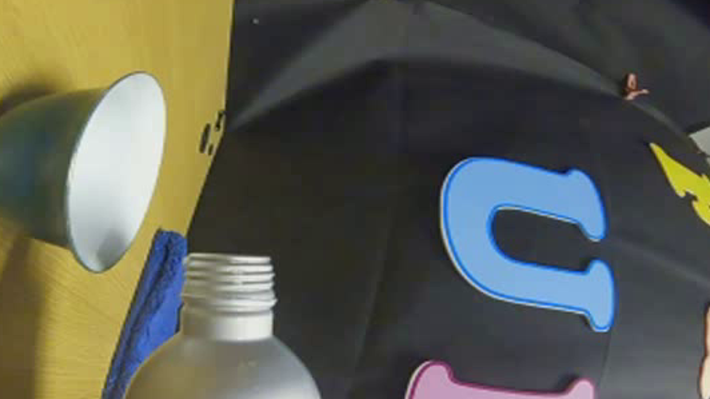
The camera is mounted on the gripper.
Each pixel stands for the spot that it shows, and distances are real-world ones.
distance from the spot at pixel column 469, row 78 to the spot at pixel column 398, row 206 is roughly 30 cm
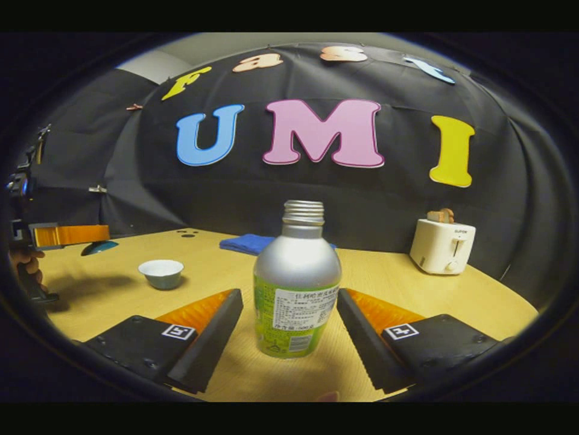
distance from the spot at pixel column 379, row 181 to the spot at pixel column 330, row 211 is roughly 19 cm
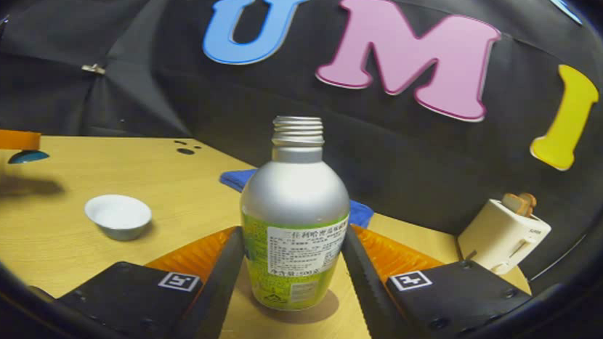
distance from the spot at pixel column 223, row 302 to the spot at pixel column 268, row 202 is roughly 6 cm
